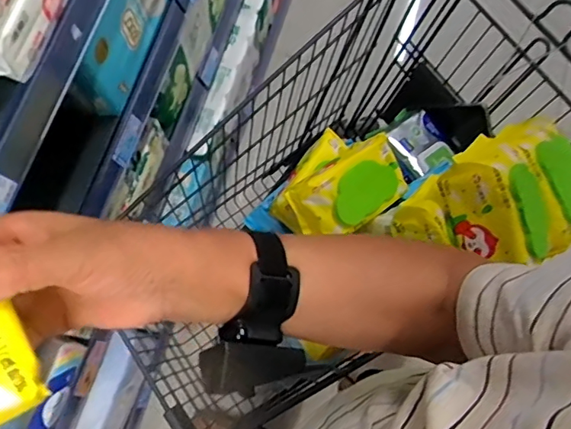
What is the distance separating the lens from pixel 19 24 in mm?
517

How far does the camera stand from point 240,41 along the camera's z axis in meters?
1.297

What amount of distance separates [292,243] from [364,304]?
68 millimetres

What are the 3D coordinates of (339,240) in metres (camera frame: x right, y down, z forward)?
(0.038, 0.018, 0.366)

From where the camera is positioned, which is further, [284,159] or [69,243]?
[284,159]

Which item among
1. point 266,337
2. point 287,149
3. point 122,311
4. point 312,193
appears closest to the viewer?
point 122,311

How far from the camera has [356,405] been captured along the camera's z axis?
18.14 inches

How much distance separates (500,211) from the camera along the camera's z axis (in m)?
0.578

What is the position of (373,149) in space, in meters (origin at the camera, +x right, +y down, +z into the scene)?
(0.120, -0.087, 0.705)

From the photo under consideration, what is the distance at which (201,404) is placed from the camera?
814 millimetres

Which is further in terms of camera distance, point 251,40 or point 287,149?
point 251,40

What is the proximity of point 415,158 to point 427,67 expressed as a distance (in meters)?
0.159

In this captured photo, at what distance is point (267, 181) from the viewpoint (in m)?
1.088

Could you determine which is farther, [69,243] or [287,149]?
[287,149]

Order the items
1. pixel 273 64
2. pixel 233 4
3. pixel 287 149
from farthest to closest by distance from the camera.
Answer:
pixel 273 64, pixel 233 4, pixel 287 149

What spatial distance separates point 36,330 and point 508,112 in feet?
2.325

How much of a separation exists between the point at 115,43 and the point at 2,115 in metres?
0.248

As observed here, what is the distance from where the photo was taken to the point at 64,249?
0.889 ft

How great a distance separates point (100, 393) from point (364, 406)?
727 mm

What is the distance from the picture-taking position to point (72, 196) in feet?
2.553

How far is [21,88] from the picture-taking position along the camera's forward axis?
55.7cm

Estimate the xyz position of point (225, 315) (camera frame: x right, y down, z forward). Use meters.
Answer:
(-0.040, 0.067, 0.345)

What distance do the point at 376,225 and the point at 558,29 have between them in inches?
13.75
